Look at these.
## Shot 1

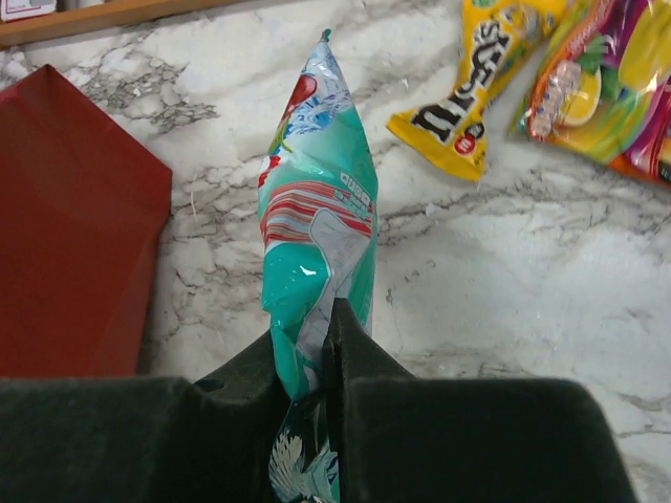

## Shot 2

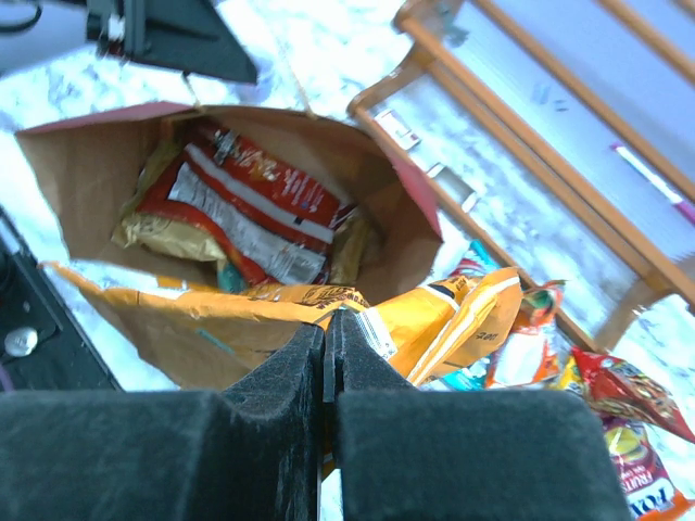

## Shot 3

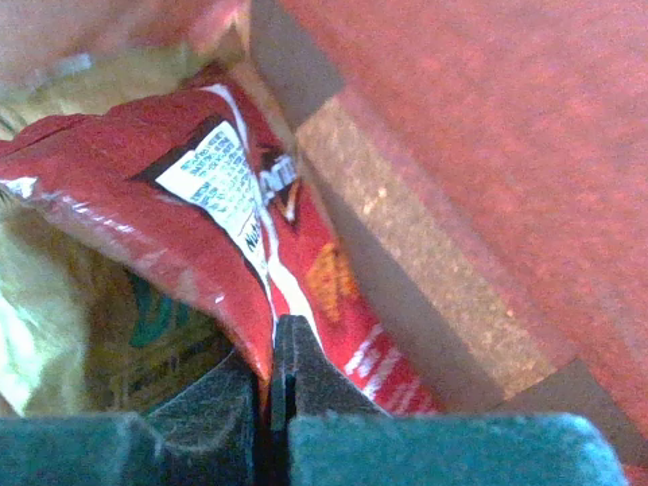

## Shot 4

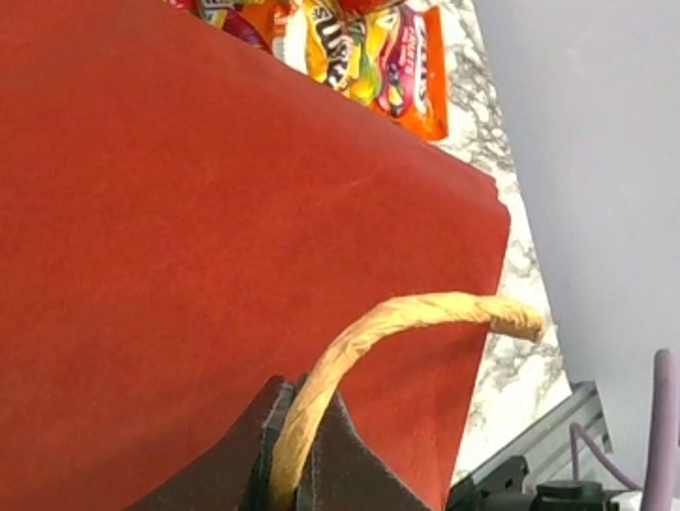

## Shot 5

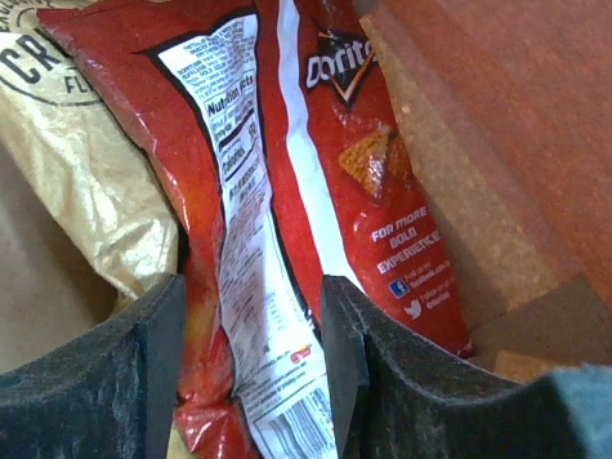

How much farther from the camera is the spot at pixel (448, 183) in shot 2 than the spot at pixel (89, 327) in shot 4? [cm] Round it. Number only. 44
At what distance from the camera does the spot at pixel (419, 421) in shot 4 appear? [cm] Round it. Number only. 17
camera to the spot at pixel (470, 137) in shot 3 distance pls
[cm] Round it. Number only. 19
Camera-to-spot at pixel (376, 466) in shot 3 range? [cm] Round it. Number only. 3
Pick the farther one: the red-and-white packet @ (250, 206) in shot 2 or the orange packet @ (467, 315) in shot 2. red-and-white packet
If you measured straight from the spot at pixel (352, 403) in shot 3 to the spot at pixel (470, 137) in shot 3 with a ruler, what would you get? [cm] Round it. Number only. 14
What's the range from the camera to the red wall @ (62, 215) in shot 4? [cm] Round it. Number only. 20
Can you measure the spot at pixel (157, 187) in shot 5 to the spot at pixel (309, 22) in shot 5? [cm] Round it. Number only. 12
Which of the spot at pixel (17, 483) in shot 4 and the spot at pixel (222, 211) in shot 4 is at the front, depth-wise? spot at pixel (17, 483) in shot 4
